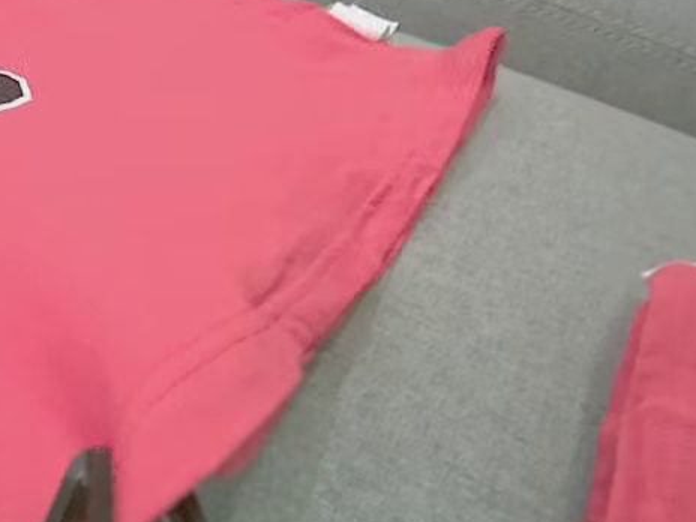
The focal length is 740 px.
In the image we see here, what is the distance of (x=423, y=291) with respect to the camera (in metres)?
0.265

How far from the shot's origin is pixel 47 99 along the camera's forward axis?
262 millimetres

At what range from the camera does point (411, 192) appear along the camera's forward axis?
286 millimetres

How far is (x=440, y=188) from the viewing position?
305 millimetres

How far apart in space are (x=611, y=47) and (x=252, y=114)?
0.277 metres

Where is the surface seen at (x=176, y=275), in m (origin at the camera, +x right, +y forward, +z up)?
(-0.046, 0.205, -0.003)

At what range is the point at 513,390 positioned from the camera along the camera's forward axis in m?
0.249

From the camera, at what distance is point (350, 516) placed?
20.6 centimetres

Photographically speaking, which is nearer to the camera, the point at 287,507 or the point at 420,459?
the point at 287,507

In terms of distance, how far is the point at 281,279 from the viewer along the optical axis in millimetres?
231

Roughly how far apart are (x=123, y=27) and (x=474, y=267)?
0.555 feet

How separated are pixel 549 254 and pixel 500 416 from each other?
76 mm

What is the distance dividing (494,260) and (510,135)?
7.8 centimetres

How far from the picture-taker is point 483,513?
21.8cm

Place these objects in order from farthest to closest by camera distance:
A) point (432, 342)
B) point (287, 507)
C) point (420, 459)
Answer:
1. point (432, 342)
2. point (420, 459)
3. point (287, 507)

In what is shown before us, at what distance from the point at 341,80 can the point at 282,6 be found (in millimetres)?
56

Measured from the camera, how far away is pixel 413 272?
0.887 feet

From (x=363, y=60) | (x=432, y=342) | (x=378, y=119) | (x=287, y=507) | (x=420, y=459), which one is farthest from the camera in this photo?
(x=363, y=60)

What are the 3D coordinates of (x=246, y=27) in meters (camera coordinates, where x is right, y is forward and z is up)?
(-0.044, 0.339, 0.099)

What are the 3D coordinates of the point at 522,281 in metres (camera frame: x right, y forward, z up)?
(0.057, 0.282, -0.008)

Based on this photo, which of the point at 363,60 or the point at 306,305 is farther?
the point at 363,60

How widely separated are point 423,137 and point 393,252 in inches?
2.27

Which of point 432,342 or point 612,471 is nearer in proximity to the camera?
point 612,471
